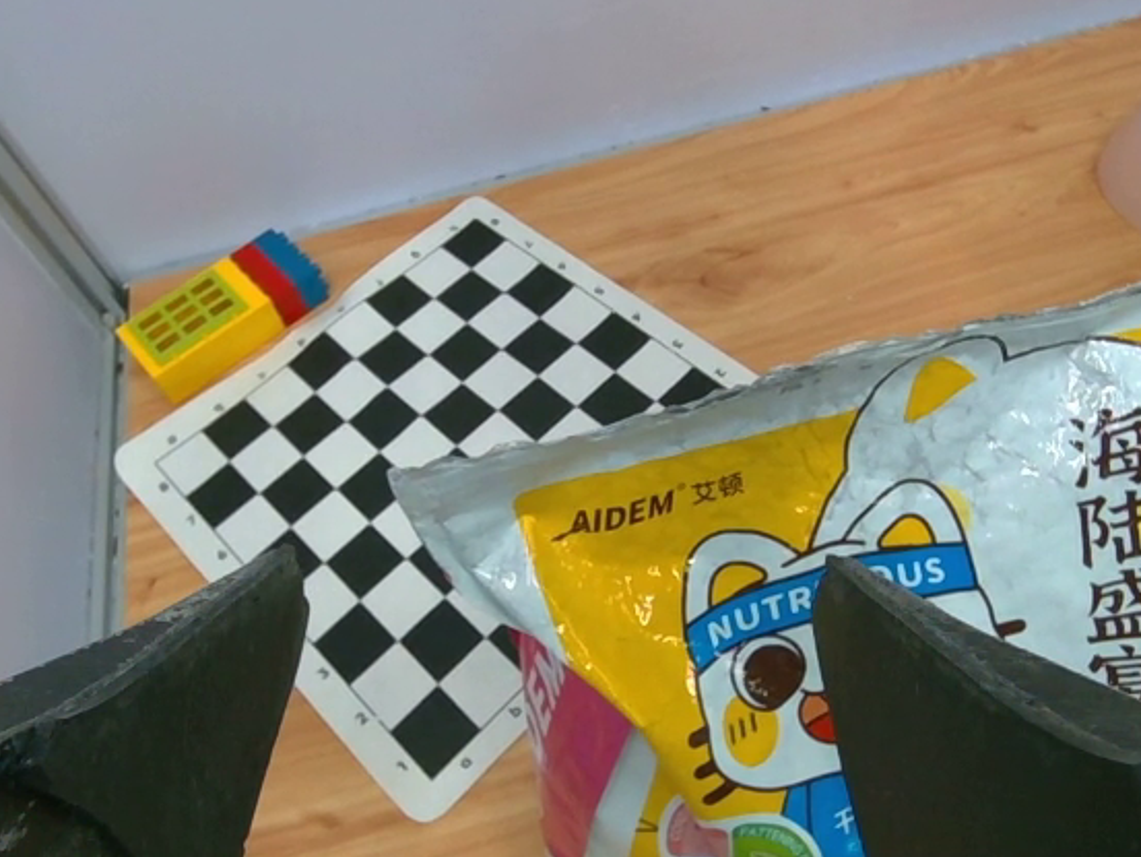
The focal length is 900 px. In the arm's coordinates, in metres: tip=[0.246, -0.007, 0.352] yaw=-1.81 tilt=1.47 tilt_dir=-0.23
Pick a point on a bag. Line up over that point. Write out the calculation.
Bag: pixel (1026, 455)
Where the gripper would land: (634, 822)
Gap right in the image ≈ 0.133 m
Gap up in the image ≈ 0.090 m
Image right, in the arm's axes = (cos(yaw), sin(yaw)) = (cos(-1.81), sin(-1.81)) = (-0.237, -0.972)
Image up, in the arm's axes = (-sin(yaw), cos(yaw)) = (0.972, -0.237)
Move = gap right · image right + gap up · image up = 0.133 · (-0.237, -0.972) + 0.090 · (0.972, -0.237) = (0.056, -0.151) m
Goal = tip + move = (0.246, -0.007) + (0.056, -0.151) = (0.302, -0.158) m
Length of the move = √(0.056² + (-0.151)²) = 0.161 m
Lined up to begin with (within 0.02 m)? 0.161 ≥ 0.02, so no
